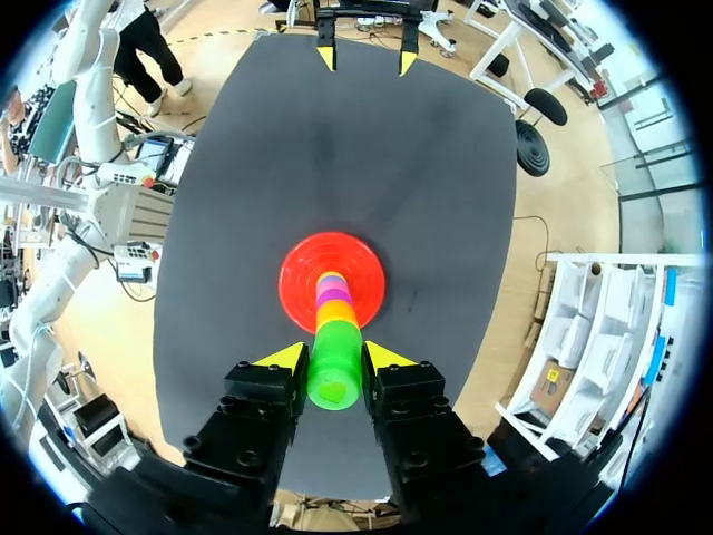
Is the camera more than 0.2 m away from the green cylinder at pixel column 332, row 378? Answer yes or no. -> no
How far into the scene is the surface at column 396, row 264, counting from the camera? In m, please. -> 0.390 m
Need to know the nearer one: the surface at column 513, row 340 or the surface at column 319, row 223. -> the surface at column 319, row 223
